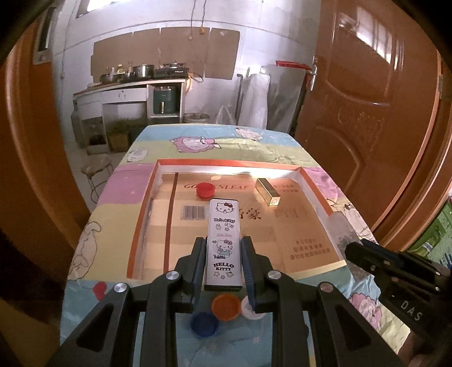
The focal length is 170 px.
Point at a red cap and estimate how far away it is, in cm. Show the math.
Location: (205, 189)
Endpoints: (196, 190), (214, 190)
Size in the image = 214 − 196 = 18 px
Real size ≈ 3.0 cm
Depth = focal length × real size ÷ size in the image = 170 × 3.0 ÷ 18 = 28.3 cm
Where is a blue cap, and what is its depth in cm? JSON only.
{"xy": [204, 324], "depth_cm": 13.8}
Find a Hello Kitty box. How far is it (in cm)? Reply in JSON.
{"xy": [223, 243], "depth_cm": 12.1}
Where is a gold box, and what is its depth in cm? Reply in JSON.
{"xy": [267, 191], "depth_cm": 28.3}
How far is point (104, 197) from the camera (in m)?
0.25
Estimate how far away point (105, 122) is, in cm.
135.4
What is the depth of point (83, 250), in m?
0.17
